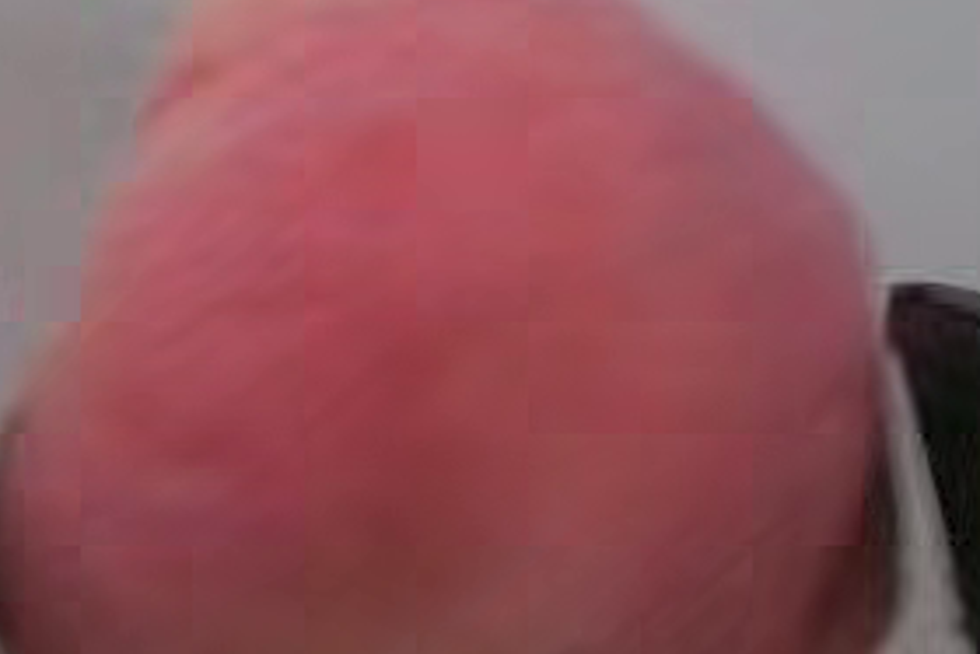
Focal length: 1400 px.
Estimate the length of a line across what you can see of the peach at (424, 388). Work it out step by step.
Real size ~ 5.5 cm
Endpoints: (93, 245), (892, 591)
Apparent size = sqrt((892 - 93)**2 + (591 - 245)**2) = 871 px
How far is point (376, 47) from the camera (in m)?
0.086
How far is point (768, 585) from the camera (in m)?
0.079
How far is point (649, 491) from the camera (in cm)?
7.4
